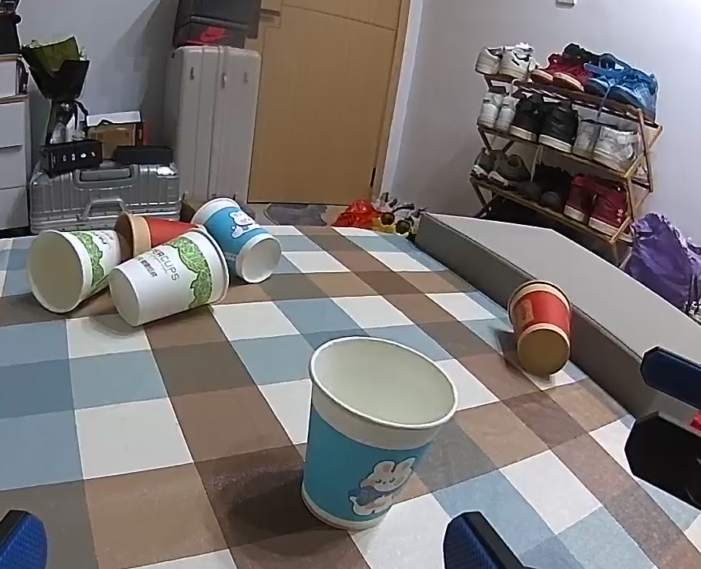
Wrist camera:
How far away from the viewer does point (31, 164) sit in metres? Leave out the unit. 1.47
Tell me how far into the scene point (504, 114) sits, measured from the camera. I need it in metres. Leave out the unit. 1.57
Now determine: point (54, 35) or point (597, 503), which is farther from the camera? point (54, 35)
Which sits closer to the camera, point (232, 110) or point (309, 43), in this frame? point (232, 110)
please estimate depth for point (217, 159)
I need it in metres. Leave out the unit. 1.66
